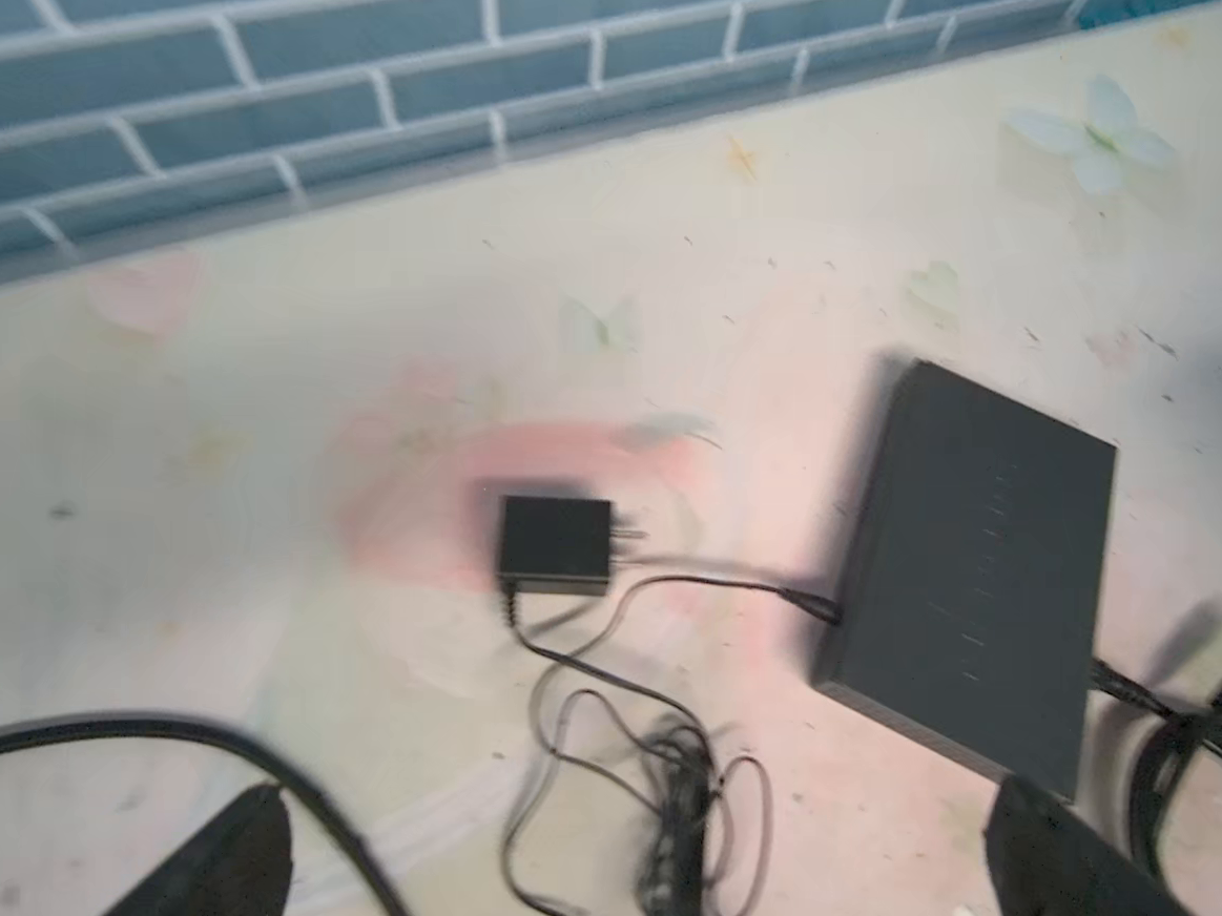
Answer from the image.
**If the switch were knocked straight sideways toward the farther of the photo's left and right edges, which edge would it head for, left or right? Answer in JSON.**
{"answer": "left"}

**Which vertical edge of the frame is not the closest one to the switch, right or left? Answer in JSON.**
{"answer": "left"}

